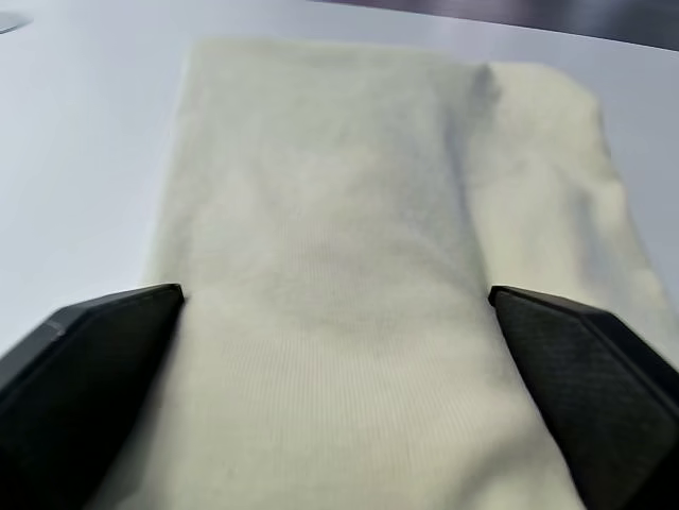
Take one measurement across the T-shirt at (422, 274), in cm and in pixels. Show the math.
True size ≈ 17.6 cm
Edge pixels: (156, 274), (655, 274)
Size in the image = 655 - 156 = 499 px
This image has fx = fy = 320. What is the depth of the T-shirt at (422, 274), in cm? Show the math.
Distance from the camera = focal length × true size / size in the image = 320 × 17.6 / 499 = 11.3 cm
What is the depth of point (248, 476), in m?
0.066
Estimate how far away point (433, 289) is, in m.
0.091
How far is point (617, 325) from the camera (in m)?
0.062
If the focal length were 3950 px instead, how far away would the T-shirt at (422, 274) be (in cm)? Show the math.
Distance from the camera = focal length × true size / size in the image = 3950 × 17.6 / 499 = 139.3 cm
